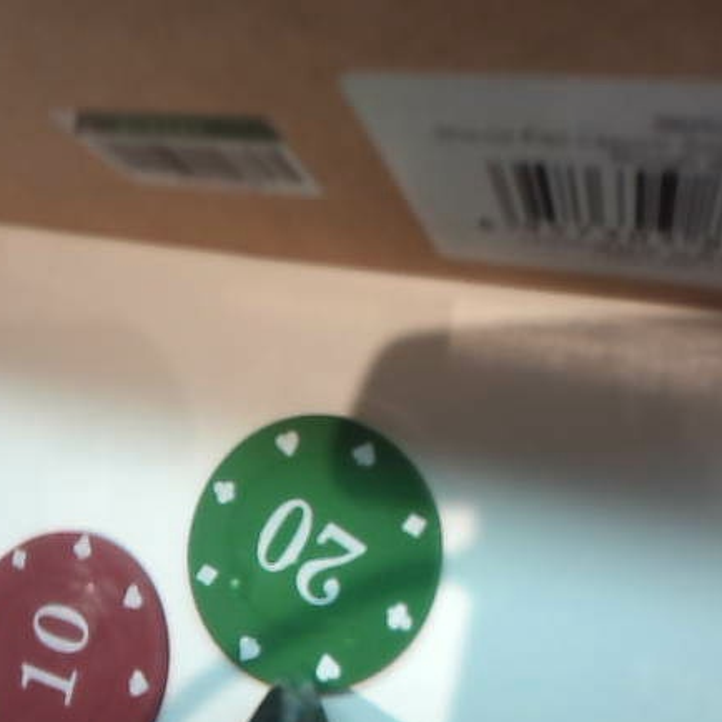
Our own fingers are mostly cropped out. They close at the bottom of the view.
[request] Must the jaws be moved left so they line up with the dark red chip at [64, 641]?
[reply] yes
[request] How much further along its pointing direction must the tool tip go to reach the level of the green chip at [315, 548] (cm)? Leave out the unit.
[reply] 1.9
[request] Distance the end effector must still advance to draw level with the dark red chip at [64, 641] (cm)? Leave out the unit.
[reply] 1.8
